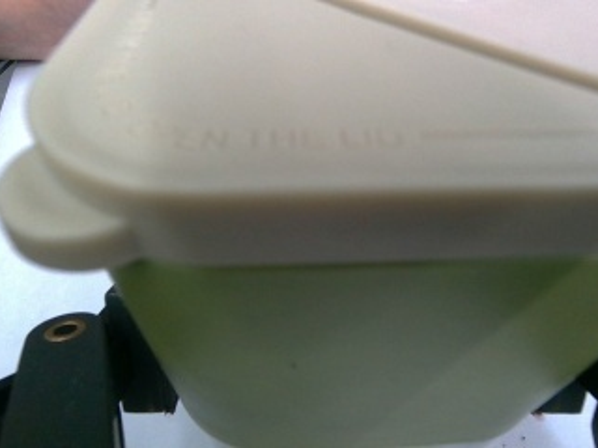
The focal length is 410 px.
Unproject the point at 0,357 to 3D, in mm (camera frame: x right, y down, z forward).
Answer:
(-108, 48, 145)

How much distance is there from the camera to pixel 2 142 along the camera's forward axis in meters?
0.226

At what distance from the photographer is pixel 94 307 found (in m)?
0.159

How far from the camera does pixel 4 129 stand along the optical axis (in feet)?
0.768

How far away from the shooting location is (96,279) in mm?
167

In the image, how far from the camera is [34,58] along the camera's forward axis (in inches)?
11.05

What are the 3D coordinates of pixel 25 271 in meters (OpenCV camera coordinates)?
(-0.115, 0.020, 0.169)

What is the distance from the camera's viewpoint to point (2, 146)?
0.735ft

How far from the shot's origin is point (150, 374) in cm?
7.9

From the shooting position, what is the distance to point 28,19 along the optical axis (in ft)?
0.823

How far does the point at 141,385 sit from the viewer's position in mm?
79

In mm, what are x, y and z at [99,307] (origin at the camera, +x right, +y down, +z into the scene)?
(-79, 33, 160)
